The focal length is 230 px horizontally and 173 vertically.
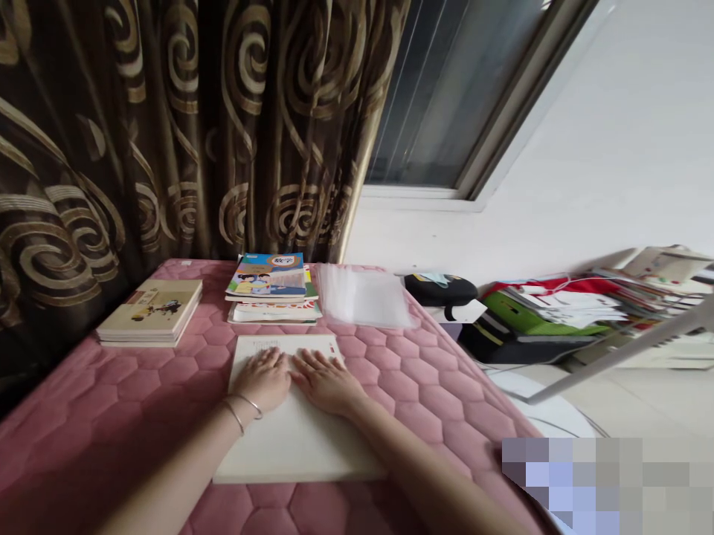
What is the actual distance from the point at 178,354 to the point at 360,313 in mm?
426

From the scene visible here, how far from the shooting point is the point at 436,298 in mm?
1104

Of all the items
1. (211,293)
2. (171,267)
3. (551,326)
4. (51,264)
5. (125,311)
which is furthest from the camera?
(551,326)

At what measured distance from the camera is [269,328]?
50.2 centimetres

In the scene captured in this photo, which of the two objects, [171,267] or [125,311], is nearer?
[125,311]

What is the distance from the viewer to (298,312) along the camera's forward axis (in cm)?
54.6

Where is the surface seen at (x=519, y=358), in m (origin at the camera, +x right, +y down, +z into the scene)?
(0.745, 0.596, 1.463)

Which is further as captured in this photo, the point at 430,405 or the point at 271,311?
the point at 271,311

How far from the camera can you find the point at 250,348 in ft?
1.438

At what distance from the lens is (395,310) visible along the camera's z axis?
65.8cm

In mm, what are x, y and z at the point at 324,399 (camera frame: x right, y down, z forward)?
(-47, 255, 344)

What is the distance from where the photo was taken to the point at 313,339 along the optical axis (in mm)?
509

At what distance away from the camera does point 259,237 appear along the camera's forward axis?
0.771 metres

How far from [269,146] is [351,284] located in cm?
54.9

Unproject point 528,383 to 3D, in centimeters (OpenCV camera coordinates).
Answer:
(71.3, 68.7, 133.6)

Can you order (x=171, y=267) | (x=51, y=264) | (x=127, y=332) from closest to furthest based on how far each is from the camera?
(x=51, y=264)
(x=127, y=332)
(x=171, y=267)

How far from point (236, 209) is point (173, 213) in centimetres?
19.5

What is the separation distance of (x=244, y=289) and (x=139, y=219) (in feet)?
1.232

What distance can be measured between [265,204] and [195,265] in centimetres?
36.1

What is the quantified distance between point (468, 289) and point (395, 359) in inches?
30.16

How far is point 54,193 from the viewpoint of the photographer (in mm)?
242

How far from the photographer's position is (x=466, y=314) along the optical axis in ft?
4.109

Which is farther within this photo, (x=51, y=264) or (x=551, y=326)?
(x=551, y=326)
